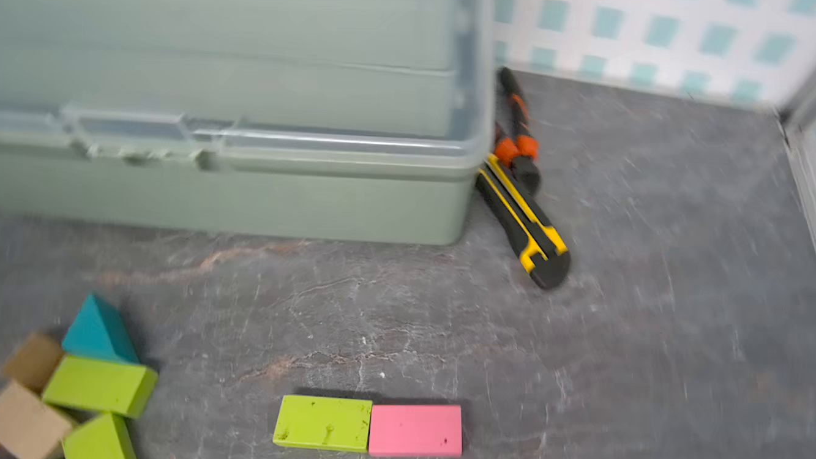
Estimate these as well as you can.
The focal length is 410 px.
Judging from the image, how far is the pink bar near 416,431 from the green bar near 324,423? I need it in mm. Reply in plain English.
The straight-line distance between the pink bar near 416,431 and the green bar near 324,423 is 62 mm.
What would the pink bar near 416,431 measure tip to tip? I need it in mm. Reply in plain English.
A ruler laid along the pink bar near 416,431 would read about 61 mm.
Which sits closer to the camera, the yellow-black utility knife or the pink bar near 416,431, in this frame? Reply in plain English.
Of the yellow-black utility knife and the pink bar near 416,431, the shallower in depth is the pink bar.
